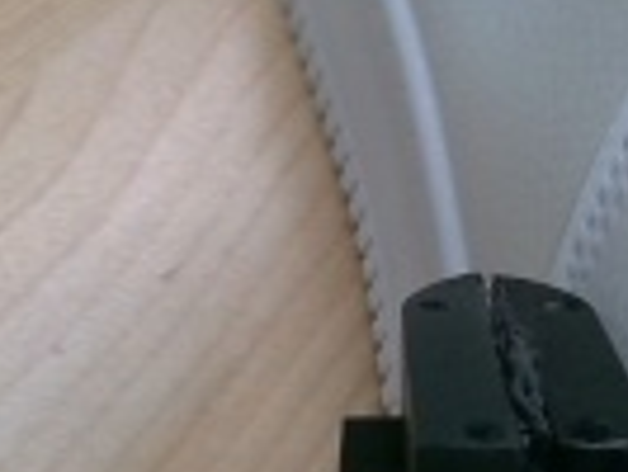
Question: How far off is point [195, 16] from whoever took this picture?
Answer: Around 17.4 centimeters.

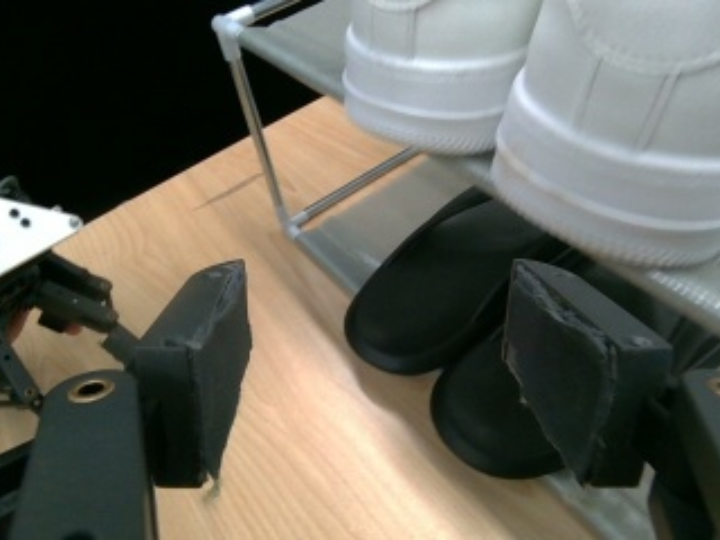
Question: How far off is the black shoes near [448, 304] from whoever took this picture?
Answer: Around 34.8 centimeters.

